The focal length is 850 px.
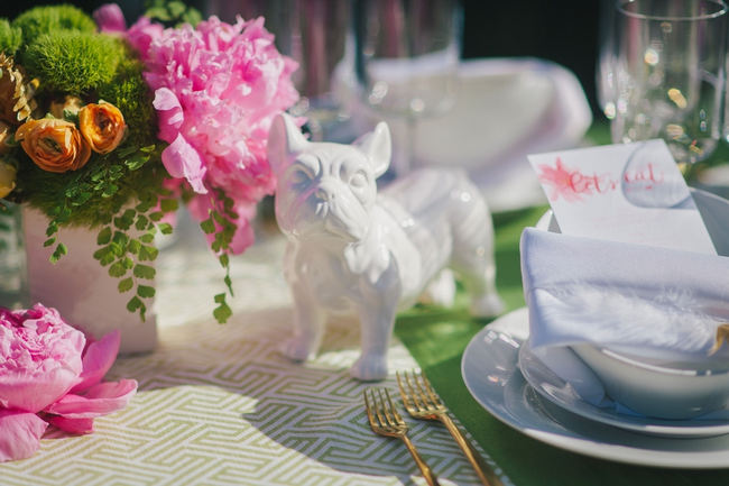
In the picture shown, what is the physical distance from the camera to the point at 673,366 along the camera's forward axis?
24.5 inches

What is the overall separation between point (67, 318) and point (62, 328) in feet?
0.36

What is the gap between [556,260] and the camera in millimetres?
693

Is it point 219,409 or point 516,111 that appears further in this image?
point 516,111

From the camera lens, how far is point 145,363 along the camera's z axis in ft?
2.82

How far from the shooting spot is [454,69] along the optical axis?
46.5 inches

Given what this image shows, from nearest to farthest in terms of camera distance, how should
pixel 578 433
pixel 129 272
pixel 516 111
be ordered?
1. pixel 578 433
2. pixel 129 272
3. pixel 516 111

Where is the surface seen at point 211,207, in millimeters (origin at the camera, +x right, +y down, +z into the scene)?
(-150, -35, 829)

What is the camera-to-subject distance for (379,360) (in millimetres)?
827

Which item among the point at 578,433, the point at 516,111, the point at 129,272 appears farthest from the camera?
the point at 516,111

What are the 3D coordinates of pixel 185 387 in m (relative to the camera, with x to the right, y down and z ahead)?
(-0.17, 0.14, 0.81)

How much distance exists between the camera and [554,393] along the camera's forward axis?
2.22ft

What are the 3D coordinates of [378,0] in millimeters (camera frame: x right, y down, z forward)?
(19, -329, 1149)

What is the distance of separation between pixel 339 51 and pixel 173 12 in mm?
332

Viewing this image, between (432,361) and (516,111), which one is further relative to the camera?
(516,111)

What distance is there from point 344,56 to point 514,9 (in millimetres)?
881

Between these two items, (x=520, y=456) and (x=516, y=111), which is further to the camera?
(x=516, y=111)

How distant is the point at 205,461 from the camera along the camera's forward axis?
69 centimetres

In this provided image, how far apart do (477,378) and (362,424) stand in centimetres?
11

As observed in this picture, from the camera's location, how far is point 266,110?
822 mm

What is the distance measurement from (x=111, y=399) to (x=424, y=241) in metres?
0.34

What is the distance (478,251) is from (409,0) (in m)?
0.40

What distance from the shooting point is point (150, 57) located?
0.79 meters
